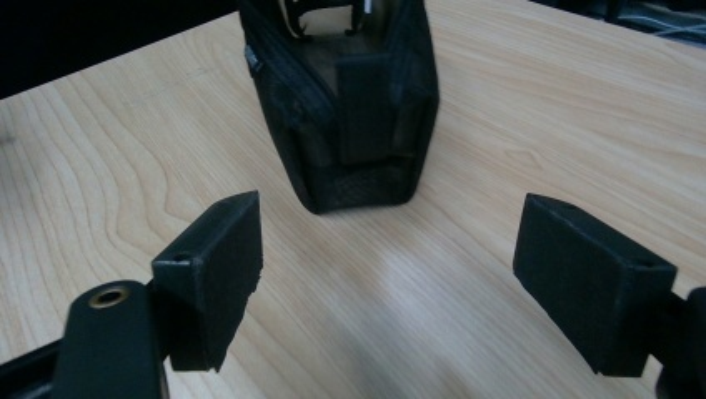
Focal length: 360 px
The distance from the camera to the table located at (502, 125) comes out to 22 centimeters.
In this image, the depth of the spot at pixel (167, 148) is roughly 22 centimeters.
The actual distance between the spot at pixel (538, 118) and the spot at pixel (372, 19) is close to 15 centimeters.
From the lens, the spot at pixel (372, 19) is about 29 centimeters away.
